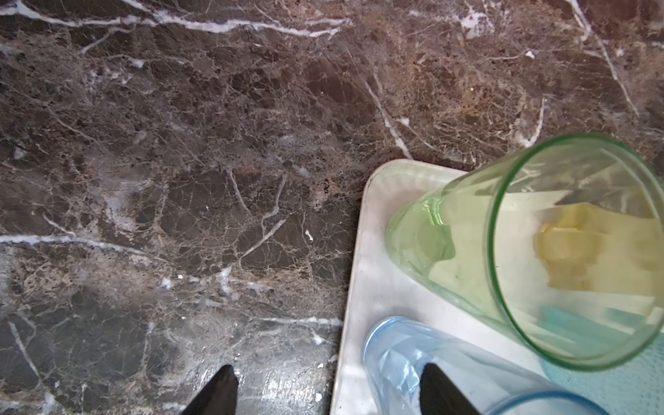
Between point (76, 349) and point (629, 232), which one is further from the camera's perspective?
point (76, 349)

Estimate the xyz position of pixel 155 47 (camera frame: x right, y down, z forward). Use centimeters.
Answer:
(-14.1, -11.9, 22.8)

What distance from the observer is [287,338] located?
22.7cm

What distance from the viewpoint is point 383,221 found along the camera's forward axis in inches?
9.53

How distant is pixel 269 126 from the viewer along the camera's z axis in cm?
23.7

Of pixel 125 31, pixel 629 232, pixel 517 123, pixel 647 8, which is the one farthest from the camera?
pixel 647 8

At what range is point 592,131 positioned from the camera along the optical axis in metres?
0.289

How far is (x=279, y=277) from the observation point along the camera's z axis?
0.752 feet

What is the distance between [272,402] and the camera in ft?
0.725

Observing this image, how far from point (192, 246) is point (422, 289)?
19.1cm

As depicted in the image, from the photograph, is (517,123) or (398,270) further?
(517,123)

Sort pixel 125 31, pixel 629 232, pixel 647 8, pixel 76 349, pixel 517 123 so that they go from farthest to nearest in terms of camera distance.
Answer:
pixel 647 8
pixel 517 123
pixel 125 31
pixel 76 349
pixel 629 232

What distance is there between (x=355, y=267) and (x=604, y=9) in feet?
1.146

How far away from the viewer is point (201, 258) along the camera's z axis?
0.726ft

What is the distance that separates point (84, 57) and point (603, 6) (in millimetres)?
476

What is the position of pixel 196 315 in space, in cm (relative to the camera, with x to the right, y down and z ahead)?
(-10.6, 7.9, 21.8)

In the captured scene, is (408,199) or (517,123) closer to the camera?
(408,199)

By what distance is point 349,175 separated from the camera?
0.802 feet

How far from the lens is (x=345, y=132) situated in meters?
0.247

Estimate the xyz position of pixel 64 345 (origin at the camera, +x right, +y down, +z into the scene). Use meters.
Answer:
(-0.197, 0.095, 0.202)

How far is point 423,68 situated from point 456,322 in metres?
0.211

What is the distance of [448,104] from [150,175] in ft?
0.849

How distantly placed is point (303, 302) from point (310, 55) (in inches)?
7.65
